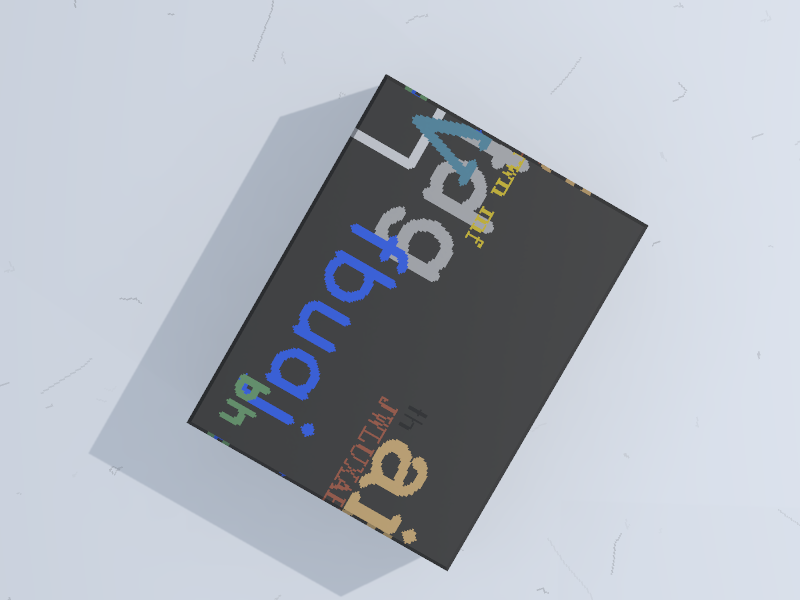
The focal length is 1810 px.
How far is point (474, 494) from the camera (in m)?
0.373
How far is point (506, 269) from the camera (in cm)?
37.0
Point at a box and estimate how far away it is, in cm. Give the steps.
Location: (417, 323)
Edge pixels: (318, 497), (516, 150)
Apparent span = √((516 − 318)² + (497 − 150)²) = 400 px
Actual span ≈ 8.2 cm
Depth = focal length × actual span / apparent span = 1810 × 8.2 / 400 = 37.1 cm
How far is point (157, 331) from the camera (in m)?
0.400
